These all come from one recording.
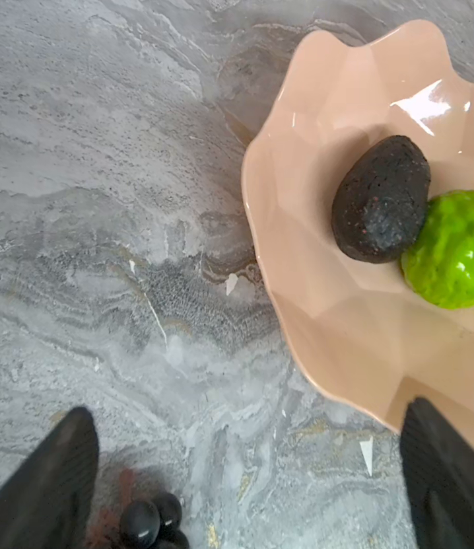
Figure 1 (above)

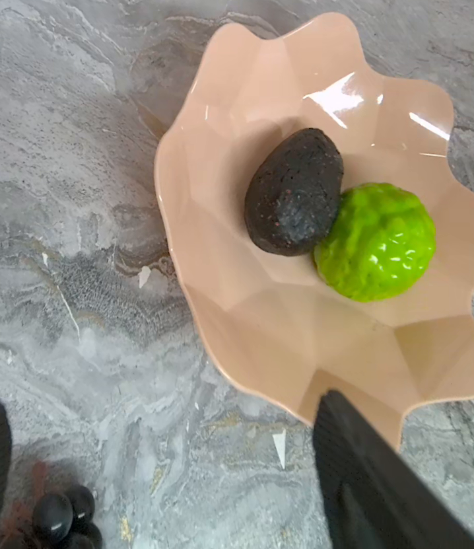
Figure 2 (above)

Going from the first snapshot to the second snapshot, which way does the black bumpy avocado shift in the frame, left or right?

Left.

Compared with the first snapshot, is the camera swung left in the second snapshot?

No.

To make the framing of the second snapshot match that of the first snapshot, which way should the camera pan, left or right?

Left.

